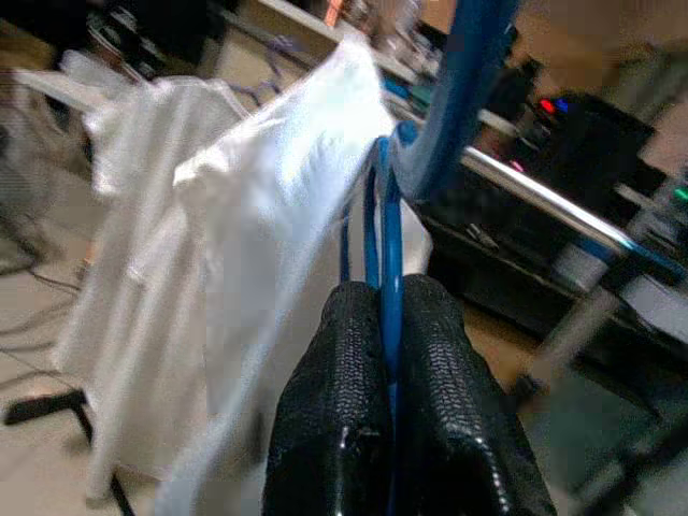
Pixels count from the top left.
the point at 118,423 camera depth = 0.77 m
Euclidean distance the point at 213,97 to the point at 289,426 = 0.69 m
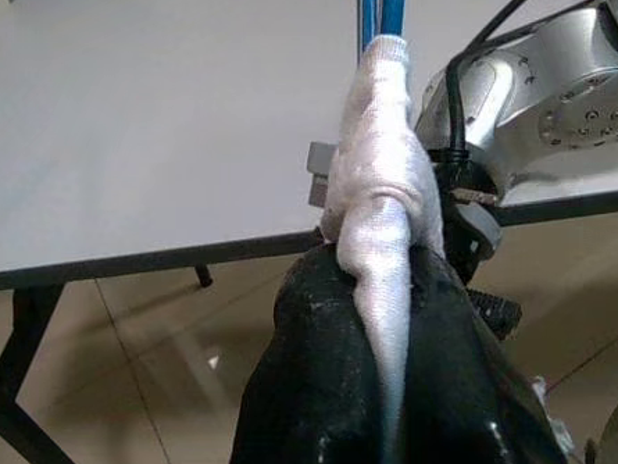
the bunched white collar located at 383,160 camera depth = 0.08 m
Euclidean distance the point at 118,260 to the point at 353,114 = 0.27 m
